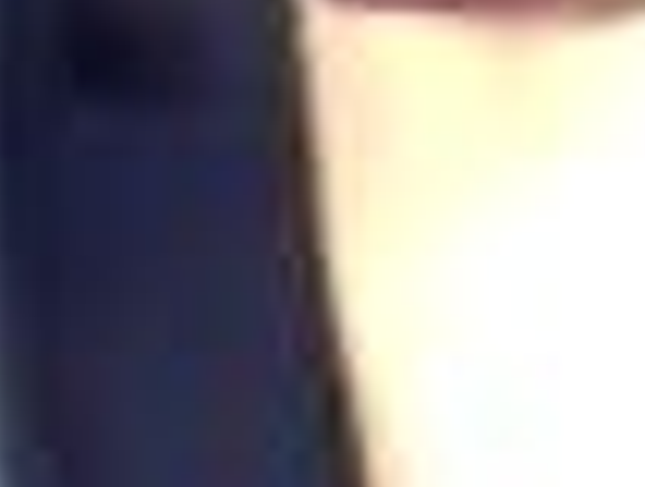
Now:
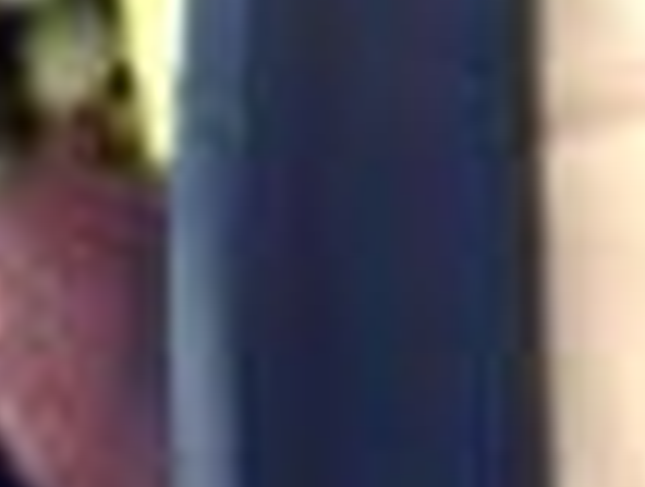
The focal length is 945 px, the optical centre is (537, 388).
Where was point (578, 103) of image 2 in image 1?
out of view
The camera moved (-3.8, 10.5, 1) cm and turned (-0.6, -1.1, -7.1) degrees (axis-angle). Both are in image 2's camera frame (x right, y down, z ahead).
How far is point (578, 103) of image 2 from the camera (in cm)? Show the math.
Same point in image 1: out of view, so can't triangulate
Depth by eye ~ 20.8 cm
